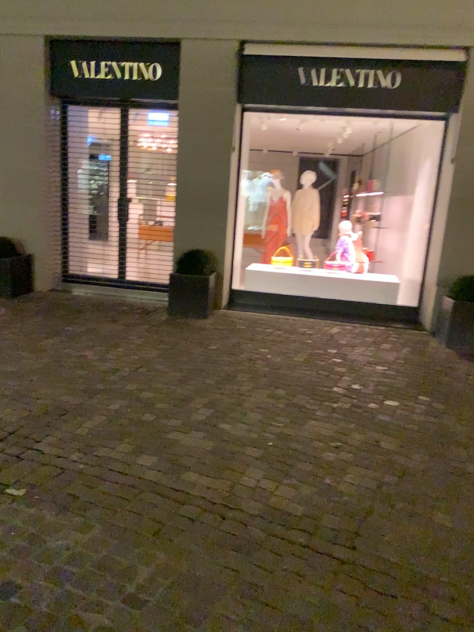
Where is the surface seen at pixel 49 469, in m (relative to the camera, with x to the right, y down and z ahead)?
(-0.95, 0.82, 2.68)

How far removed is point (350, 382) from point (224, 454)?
5.23 feet

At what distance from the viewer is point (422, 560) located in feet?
7.13

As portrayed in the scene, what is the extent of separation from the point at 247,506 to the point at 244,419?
0.96 m

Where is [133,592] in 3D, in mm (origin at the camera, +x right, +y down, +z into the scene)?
(-364, 1003, 1858)

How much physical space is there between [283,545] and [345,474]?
740 millimetres

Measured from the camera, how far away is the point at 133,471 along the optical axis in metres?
2.71

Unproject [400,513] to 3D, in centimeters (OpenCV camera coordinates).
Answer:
(78, 97, 250)

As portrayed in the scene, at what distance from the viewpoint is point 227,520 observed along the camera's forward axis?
235 cm

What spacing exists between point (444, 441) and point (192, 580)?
1.96 metres

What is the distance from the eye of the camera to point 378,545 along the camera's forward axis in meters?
2.25

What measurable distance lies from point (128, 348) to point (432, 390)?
2.59 m

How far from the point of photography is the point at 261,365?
4469 mm

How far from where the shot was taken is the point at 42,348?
4559mm

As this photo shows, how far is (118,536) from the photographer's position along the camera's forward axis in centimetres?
218

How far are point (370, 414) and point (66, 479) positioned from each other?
2034mm

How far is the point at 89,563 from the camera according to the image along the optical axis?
200 centimetres

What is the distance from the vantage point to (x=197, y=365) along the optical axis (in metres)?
4.37
